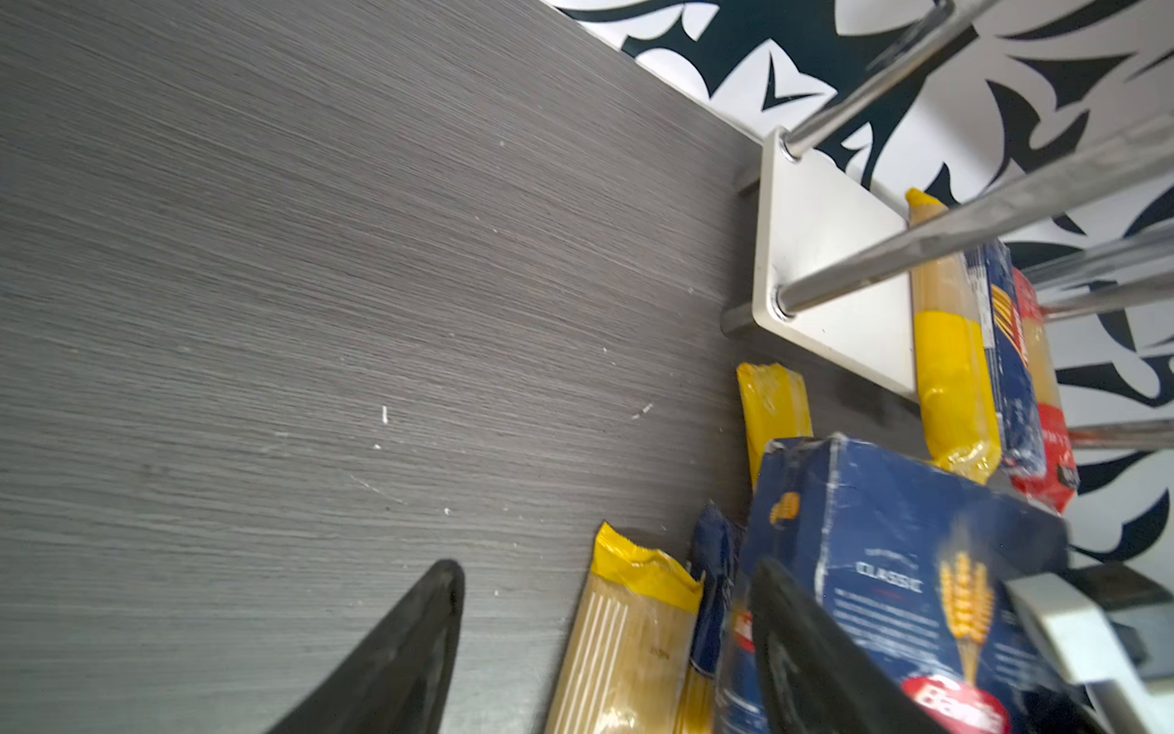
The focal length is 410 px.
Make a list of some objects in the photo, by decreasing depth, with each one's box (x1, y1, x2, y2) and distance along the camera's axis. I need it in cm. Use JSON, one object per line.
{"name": "blue pasta package", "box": [966, 240, 1047, 478], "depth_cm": 48.0}
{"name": "red pasta package", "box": [1012, 269, 1079, 513], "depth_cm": 43.5}
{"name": "yellow pasta package", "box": [906, 189, 1002, 484], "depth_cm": 37.7}
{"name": "yellow pasta package", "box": [737, 363, 813, 483], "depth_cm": 36.6}
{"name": "blue pasta package", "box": [673, 502, 742, 734], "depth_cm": 30.8}
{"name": "yellow pasta package", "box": [545, 523, 702, 734], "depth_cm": 25.4}

